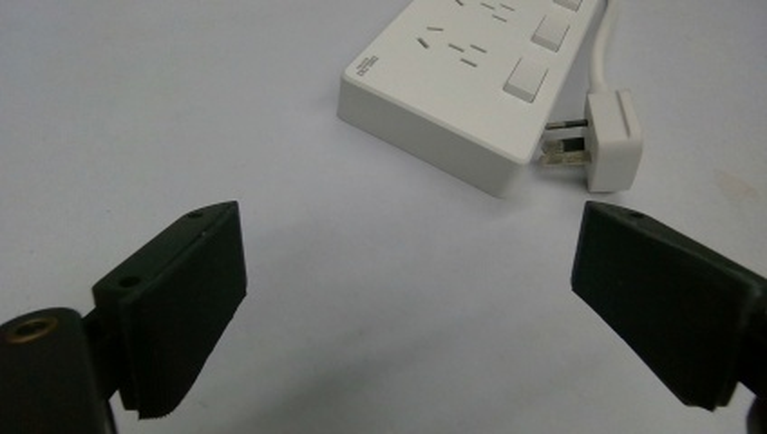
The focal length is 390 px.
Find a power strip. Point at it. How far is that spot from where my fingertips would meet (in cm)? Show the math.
Where the fingertips would meet: at (417, 243), depth ~ 11.4 cm
Power strip: at (451, 85), depth ~ 17.0 cm
Ahead = object depth - fingertip depth = 17.0 - 11.4 = 5.6 cm
Right of the fingertips ~ 2.0 cm
Down from the fingertips ~ -6.4 cm
Distance = sqrt(ahead**2 + right**2 + down**2) = sqrt(5.6**2 + 2.0**2 + (-6.4)**2) = 8.7 cm
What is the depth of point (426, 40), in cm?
18.4
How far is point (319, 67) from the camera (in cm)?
20.1
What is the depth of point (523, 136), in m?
0.159
